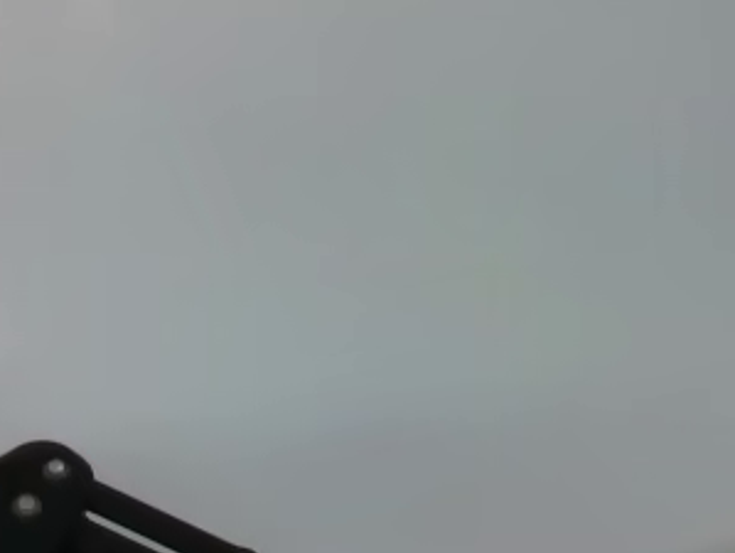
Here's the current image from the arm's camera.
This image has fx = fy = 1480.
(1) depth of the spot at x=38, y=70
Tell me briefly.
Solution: It's about 0.57 m away.
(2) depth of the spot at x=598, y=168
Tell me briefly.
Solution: It's about 0.55 m away.
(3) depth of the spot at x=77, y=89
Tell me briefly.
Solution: It's about 0.56 m away.
